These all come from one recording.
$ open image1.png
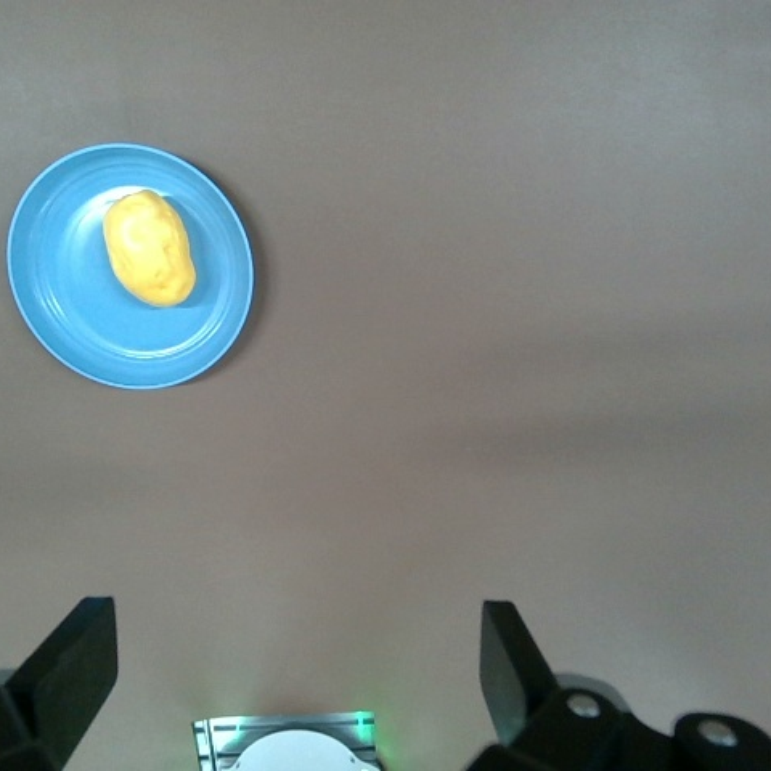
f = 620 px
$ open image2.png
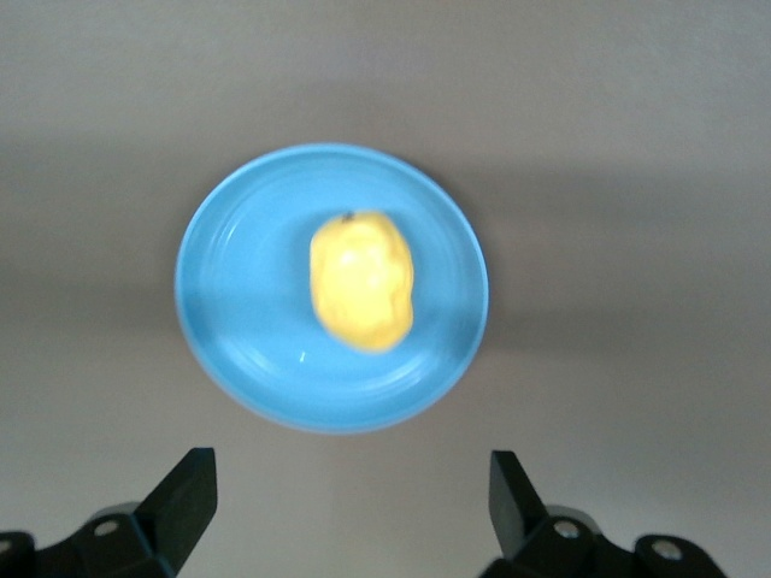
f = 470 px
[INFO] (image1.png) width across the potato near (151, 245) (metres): 0.061
